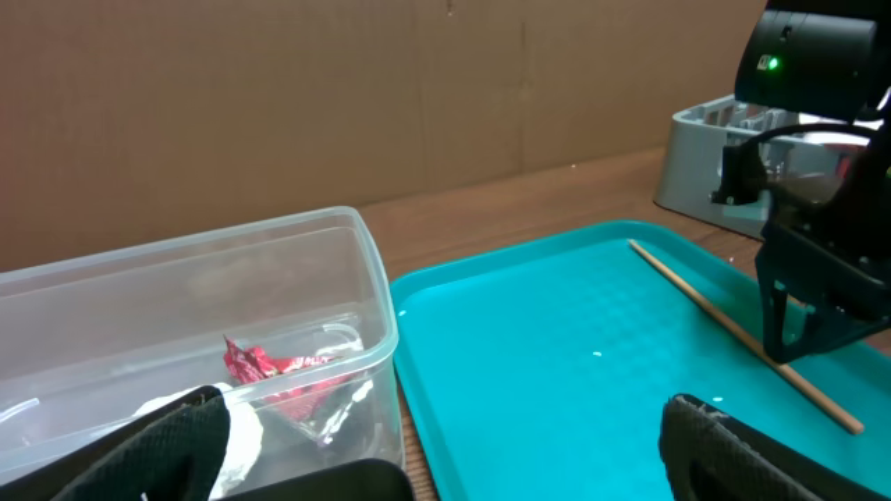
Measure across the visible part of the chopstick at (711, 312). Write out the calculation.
Real size ≈ 22.9 cm
Opposite edges: (630, 247), (860, 432)
Size in the image = √((860 − 630)² + (432 − 247)²) = 295 px
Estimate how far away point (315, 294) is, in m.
0.379
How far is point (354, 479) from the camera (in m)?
0.223
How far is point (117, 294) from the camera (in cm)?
33.3
